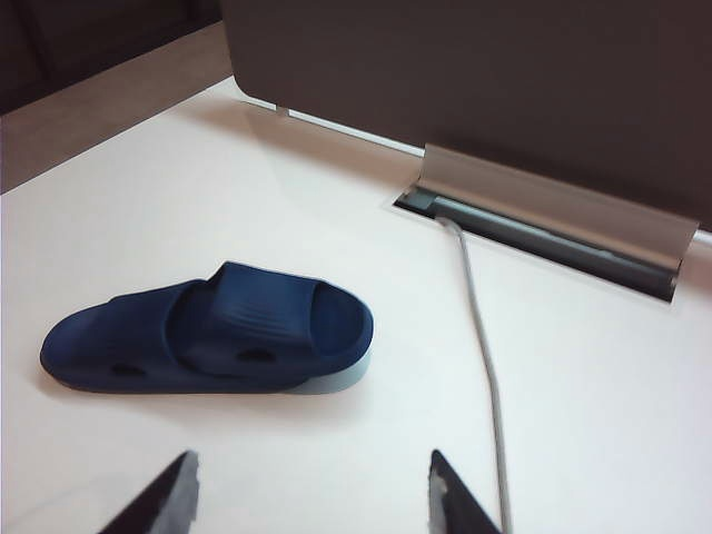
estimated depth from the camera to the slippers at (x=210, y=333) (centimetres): 44.7
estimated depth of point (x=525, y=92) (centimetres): 65.2
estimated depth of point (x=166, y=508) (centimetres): 8.2
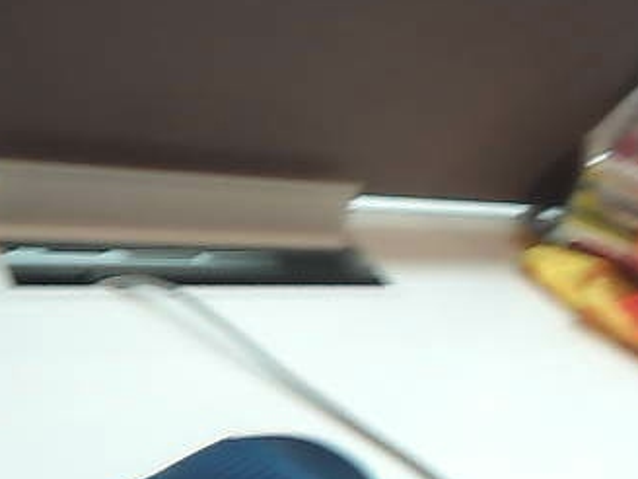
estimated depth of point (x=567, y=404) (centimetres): 78.8
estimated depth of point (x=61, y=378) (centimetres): 58.1
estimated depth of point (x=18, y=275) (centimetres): 66.1
